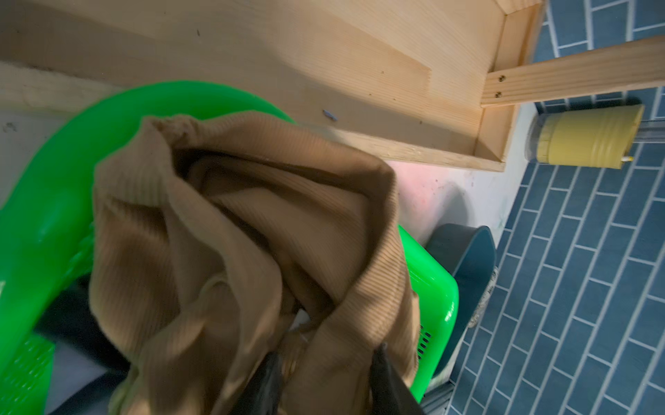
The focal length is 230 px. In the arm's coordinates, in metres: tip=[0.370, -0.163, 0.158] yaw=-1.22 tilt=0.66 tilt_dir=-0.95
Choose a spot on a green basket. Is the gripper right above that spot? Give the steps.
Green basket: pixel (98, 134)
Going straight down, the gripper lands at: (227, 243)
Error right in the image: about -0.057 m
Error up in the image: about 0.080 m
Image right, in the arm's axes = (cos(yaw), sin(yaw)) = (cos(-1.22), sin(-1.22)) = (0.344, -0.939)
Image up, in the arm's axes = (-sin(yaw), cos(yaw)) = (0.939, 0.344)
Move = error right * image right + error up * image up = -0.057 * (0.344, -0.939) + 0.080 * (0.939, 0.344) = (0.056, 0.081) m
Goal = tip + move = (0.370, -0.163) + (0.056, 0.081) = (0.426, -0.082) m
Length of the move = sqrt(0.056^2 + 0.081^2) = 0.098 m
Lined up (within 0.02 m)? 0.098 >= 0.02, so no
